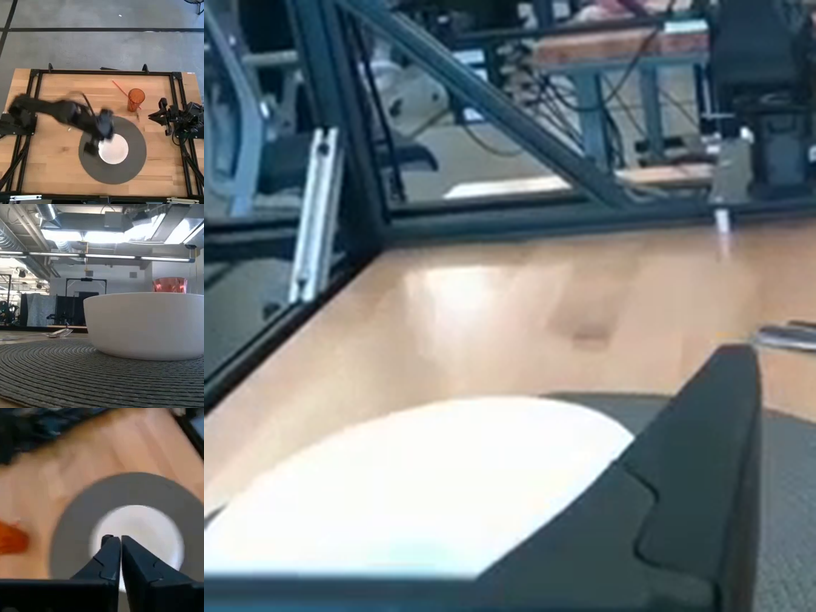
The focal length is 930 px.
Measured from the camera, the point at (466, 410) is 40 centimeters away.
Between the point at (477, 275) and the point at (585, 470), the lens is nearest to the point at (585, 470).
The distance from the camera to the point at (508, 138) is 81 centimeters.
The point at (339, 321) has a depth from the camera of 73 centimeters.
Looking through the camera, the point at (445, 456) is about 39 centimeters away.
